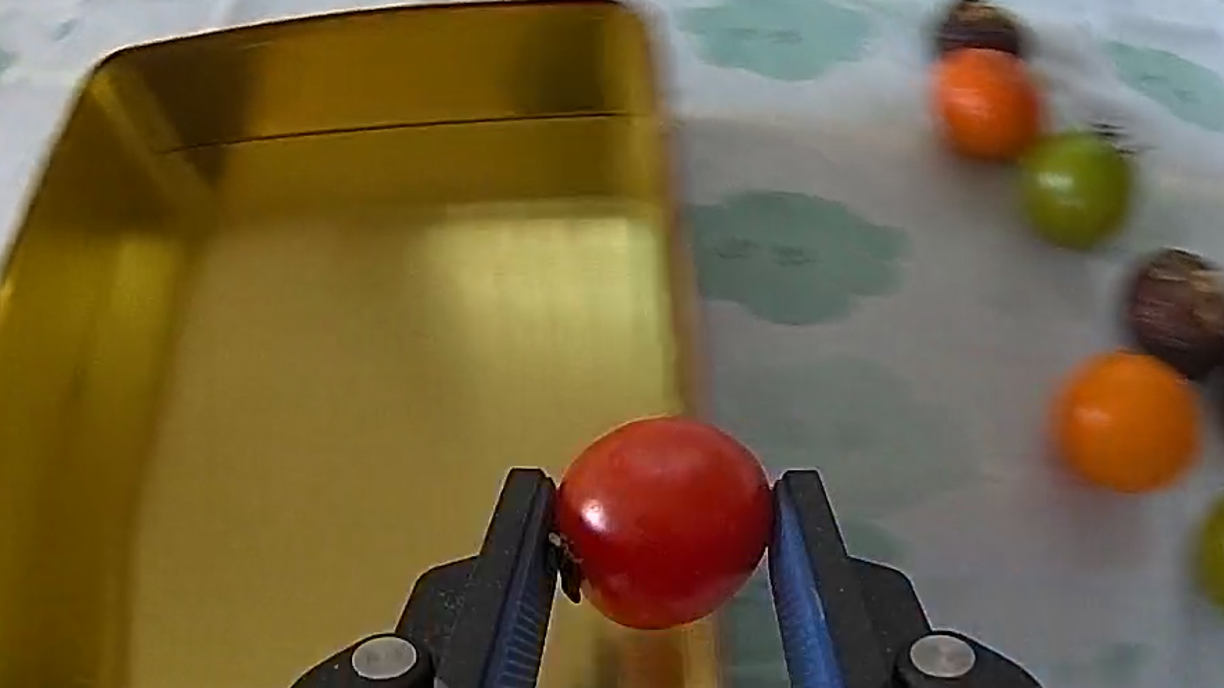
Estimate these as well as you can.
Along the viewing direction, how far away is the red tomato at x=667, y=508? Maybe 0.108 meters.
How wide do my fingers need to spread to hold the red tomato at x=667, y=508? The red tomato at x=667, y=508: about 0.028 meters.
